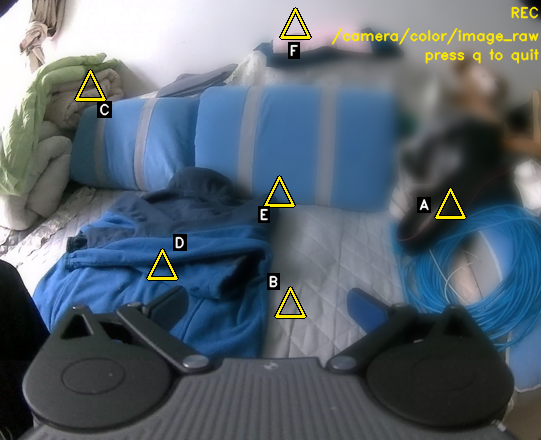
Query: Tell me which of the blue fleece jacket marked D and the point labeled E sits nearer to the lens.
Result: blue fleece jacket marked D
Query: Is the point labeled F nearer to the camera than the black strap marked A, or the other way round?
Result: black strap marked A
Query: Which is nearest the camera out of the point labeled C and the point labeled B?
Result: point labeled B
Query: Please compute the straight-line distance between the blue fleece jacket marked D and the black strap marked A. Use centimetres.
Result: 60.2
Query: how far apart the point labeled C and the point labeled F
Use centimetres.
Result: 93.5
